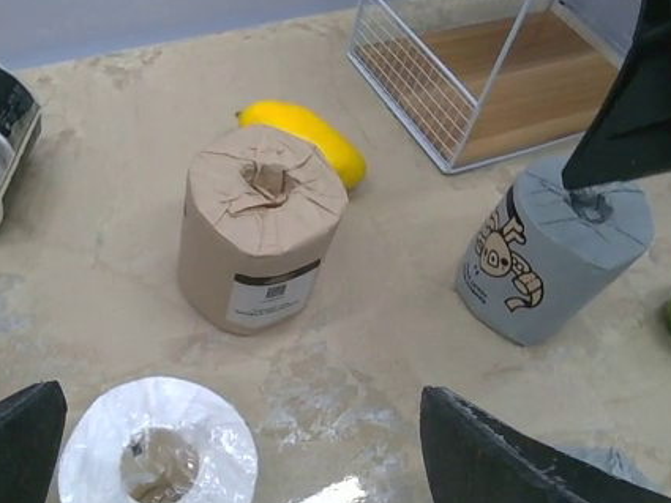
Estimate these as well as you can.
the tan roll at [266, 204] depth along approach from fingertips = 8.9 inches.
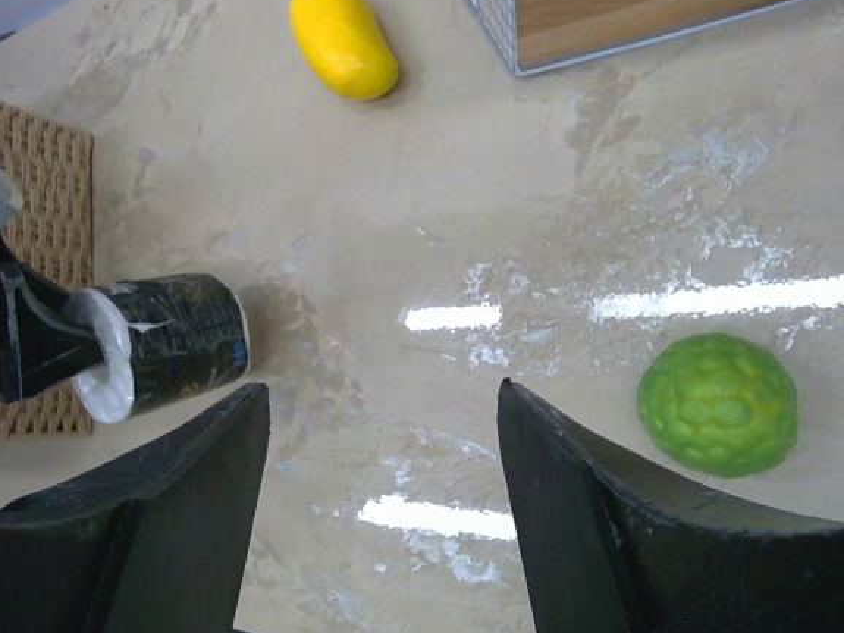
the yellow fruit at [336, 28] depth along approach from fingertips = 14.4 inches.
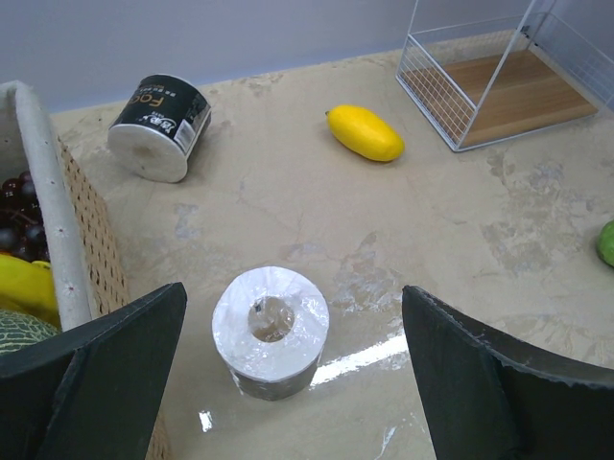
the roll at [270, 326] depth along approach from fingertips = 2.7 inches.
